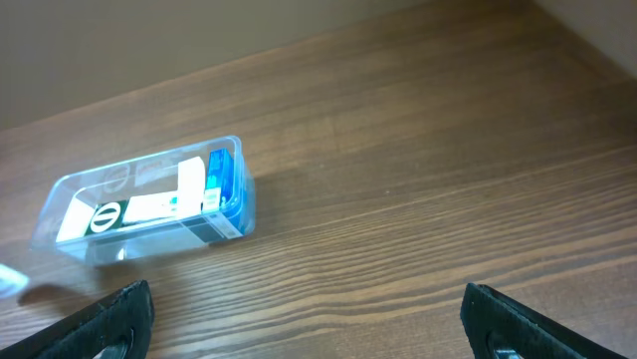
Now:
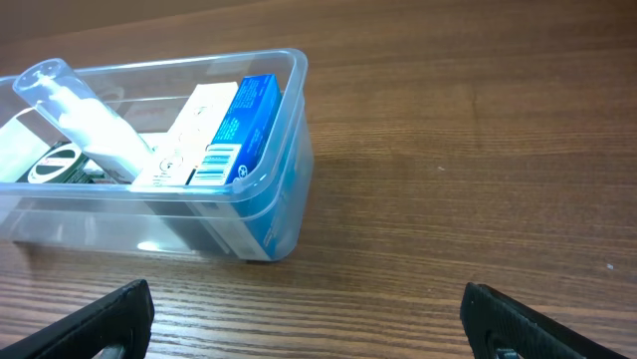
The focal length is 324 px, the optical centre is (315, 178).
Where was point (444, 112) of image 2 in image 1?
[320, 135]
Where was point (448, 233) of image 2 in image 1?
[327, 195]
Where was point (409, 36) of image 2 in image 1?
[297, 89]
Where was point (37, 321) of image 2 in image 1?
hidden
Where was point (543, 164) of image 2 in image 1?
[365, 153]
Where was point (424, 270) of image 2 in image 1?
[319, 213]
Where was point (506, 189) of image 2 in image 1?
[350, 169]
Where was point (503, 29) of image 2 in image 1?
[346, 77]
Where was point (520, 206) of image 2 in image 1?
[355, 175]
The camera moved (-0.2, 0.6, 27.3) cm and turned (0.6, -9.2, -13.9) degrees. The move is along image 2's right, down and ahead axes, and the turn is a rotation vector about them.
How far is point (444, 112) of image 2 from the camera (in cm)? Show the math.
Match in image 1: (320, 135)
Lens distortion: small
Without the rotation = (320, 135) rotated by (-0.6, 9.2, 13.9) degrees = (382, 147)
Shift in x = 382 - 444 = -62 px
Pixels from centre = 382 - 315 = 67 px
Depth = (focal length * move right - pixels from centre * move ahead) / shift = (324 * (-0.2) - 67 * 27.3) / (-62) = (-64.8 - 1829.1) / (-62) = -1893.9 / (-62) = 30.5 cm
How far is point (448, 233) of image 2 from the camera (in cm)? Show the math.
Match in image 1: (327, 195)
Lens distortion: small
Without the rotation = (327, 195) rotated by (-0.6, 9.2, 13.9) degrees = (374, 208)
Shift in x = 374 - 448 = -74 px
Pixels from centre = 374 - 315 = 59 px
Depth = (focal length * move right - pixels from centre * move ahead) / shift = (324 * (-0.2) - 59 * 27.3) / (-74) = (-64.8 - 1610.7) / (-74) = -1675.5 / (-74) = 22.6 cm
